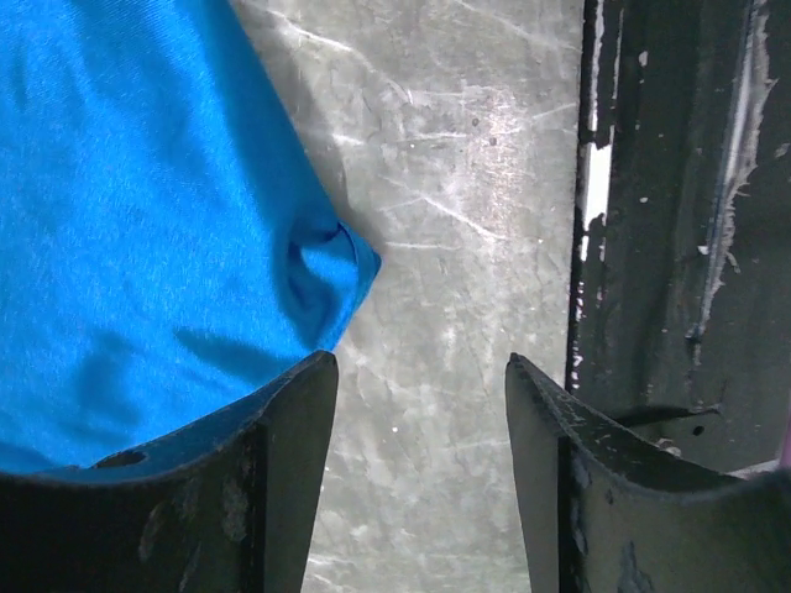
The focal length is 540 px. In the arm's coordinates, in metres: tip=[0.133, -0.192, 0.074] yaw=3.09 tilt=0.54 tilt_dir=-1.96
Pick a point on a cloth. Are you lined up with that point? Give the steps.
Cloth: pixel (146, 266)
Where the gripper would land: (392, 279)
Offset right in the picture ≈ -0.088 m
Offset up in the picture ≈ 0.011 m
Picture right, in the arm's axes = (cos(yaw), sin(yaw)) = (cos(3.09), sin(3.09)) = (-0.999, 0.052)
Picture up, in the arm's axes = (-sin(yaw), cos(yaw)) = (-0.052, -0.999)
Move = offset right × picture right + offset up × picture up = -0.088 × (-0.999, 0.052) + 0.011 × (-0.052, -0.999) = (0.087, -0.016) m
Target = tip + move = (0.133, -0.192) + (0.087, -0.016) = (0.220, -0.208) m
Distance to move = √(0.087² + (-0.016)²) = 0.088 m
Lined up (within 0.02 m)? 0.088 ≥ 0.02, so no
